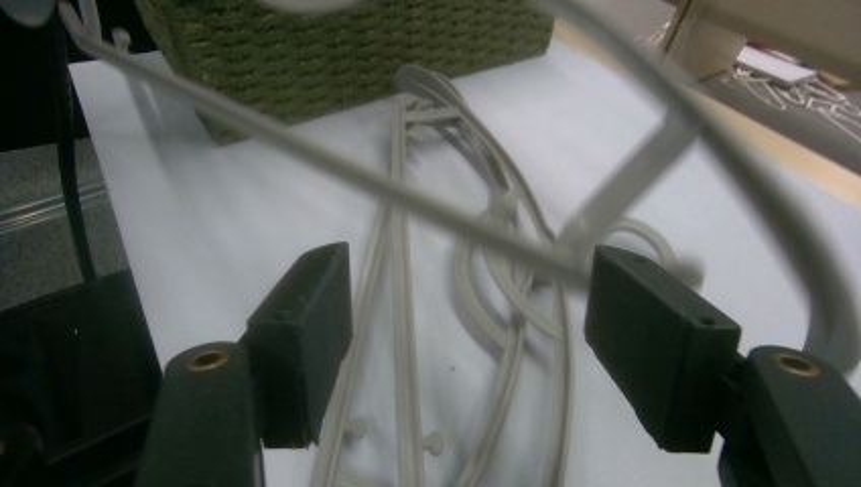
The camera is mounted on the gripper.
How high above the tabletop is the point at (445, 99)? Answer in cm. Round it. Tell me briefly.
It's 2 cm up.

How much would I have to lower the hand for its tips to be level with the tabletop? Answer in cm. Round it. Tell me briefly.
The drop is 14 cm.

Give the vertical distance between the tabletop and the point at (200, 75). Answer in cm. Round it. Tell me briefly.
Its height is 6 cm.

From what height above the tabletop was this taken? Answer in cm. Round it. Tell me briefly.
It's 23 cm up.

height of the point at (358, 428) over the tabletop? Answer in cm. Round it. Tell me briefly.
Its height is 0 cm.

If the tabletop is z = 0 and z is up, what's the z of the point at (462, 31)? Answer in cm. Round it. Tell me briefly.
Its height is 5 cm.

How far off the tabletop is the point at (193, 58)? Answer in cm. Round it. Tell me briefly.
Its height is 7 cm.

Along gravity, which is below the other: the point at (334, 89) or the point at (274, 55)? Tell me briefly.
The point at (334, 89) is lower.

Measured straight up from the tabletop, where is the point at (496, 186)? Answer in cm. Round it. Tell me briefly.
Its height is 0 cm.

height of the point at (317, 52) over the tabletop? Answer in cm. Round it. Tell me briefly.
Its height is 6 cm.

